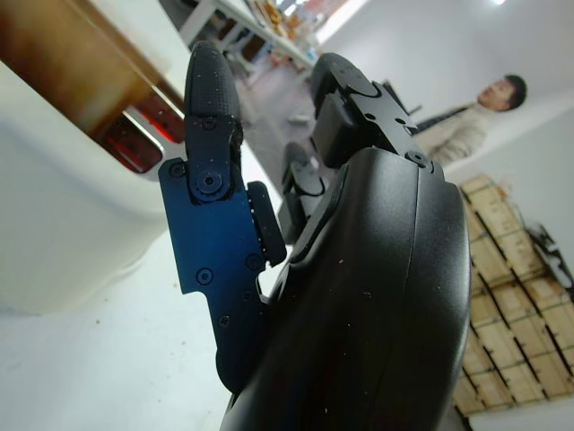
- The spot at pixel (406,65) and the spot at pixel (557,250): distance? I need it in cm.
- 212.8 centimetres.
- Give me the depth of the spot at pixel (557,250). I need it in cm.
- 204.0 centimetres.
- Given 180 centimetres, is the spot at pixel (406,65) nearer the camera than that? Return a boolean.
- False
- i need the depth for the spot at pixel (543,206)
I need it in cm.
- 225.3 centimetres.
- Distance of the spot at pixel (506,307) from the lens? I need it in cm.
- 232.5 centimetres.
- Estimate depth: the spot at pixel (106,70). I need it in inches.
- 5.8 inches.
